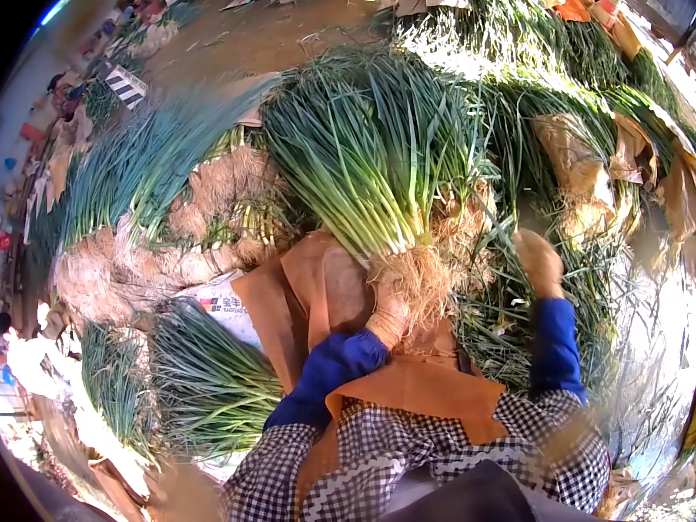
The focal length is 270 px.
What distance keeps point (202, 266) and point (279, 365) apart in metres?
0.404

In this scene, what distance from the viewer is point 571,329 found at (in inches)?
13.37

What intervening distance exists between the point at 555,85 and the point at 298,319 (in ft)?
4.572

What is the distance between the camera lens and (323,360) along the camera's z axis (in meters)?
0.429

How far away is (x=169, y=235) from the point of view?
28.10 inches

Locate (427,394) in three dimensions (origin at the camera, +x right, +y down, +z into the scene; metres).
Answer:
(0.097, 0.169, 0.296)

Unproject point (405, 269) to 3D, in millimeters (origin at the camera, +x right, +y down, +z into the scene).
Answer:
(98, 14, 450)

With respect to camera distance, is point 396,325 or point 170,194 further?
point 170,194

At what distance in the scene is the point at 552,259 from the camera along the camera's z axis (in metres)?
0.390

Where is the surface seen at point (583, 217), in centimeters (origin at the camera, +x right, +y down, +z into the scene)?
(81.4, -15.9, 65.4)

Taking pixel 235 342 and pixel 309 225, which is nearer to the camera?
pixel 309 225

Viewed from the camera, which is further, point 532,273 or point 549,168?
point 549,168

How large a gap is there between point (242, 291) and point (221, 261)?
0.193 meters

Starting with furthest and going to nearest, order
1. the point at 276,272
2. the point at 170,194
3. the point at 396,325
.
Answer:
the point at 170,194 → the point at 276,272 → the point at 396,325

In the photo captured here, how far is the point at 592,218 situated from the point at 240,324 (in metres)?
1.289

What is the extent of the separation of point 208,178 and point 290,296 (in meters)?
0.410

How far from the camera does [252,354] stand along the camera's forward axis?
77.7cm

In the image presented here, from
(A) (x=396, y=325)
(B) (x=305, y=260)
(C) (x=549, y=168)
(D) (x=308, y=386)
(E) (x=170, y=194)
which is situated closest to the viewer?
(D) (x=308, y=386)

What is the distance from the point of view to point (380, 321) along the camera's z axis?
0.457m

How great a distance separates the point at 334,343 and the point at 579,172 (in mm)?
913

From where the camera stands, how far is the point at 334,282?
0.497 m

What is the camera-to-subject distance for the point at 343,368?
412 mm

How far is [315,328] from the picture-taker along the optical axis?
497 millimetres
